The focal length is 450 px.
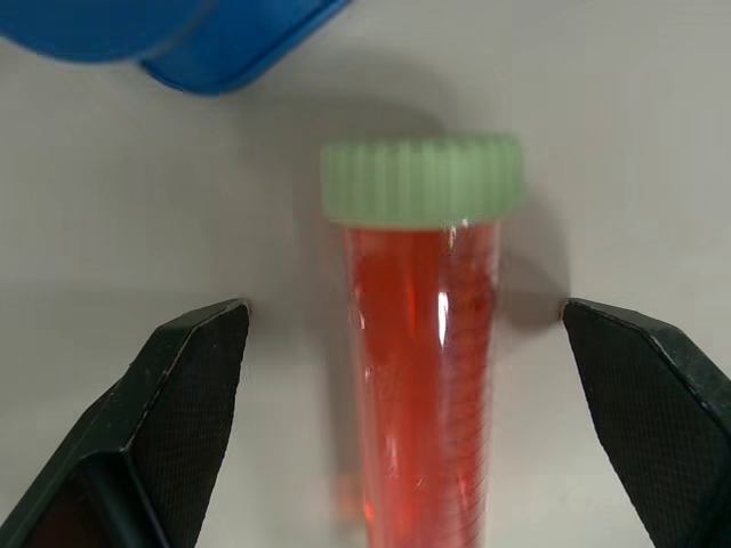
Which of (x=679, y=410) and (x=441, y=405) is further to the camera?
(x=441, y=405)

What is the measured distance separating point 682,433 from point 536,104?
2.44 inches

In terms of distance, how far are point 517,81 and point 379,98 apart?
2.7 centimetres

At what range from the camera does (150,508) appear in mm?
59

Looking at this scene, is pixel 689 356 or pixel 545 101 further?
pixel 545 101

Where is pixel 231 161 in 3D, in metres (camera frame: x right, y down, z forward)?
(-0.027, -0.023, 0.092)

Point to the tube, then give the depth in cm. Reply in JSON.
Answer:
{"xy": [423, 388], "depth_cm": 8.7}

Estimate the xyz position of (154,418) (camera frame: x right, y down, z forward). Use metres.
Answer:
(-0.029, 0.019, 0.061)

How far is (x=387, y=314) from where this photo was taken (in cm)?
8.3

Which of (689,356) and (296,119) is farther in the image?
(296,119)

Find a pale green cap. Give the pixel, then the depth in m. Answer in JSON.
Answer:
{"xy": [423, 183], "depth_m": 0.072}

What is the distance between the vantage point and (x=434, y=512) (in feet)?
0.321

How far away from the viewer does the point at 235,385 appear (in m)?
0.089

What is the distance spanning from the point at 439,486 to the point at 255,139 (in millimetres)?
81

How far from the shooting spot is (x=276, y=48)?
8.5 centimetres

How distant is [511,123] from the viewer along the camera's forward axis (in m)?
0.088

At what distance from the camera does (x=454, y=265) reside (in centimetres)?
7.9

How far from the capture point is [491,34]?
0.084 m

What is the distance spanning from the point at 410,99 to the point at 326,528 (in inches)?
4.40
